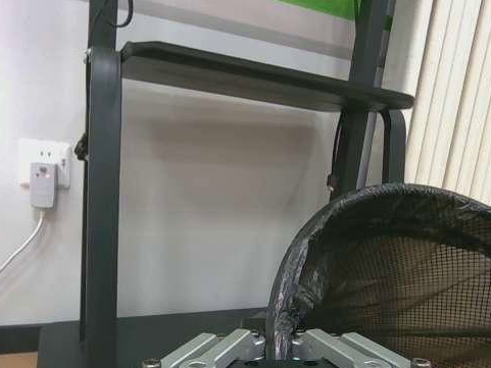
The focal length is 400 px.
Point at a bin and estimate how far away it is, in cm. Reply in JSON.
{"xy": [412, 288], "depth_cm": 27.6}
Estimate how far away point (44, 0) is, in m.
0.689
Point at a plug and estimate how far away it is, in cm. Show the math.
Position in the image: (44, 176)
Edges: (43, 163), (43, 208)
Apparent size = 208 − 163 = 45 px
Actual size ≈ 8.2 cm
Distance from the camera = focal length × actual size ÷ apparent size = 400 × 8.2 ÷ 45 = 72.9 cm
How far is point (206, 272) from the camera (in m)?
0.931
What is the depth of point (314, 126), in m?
0.942
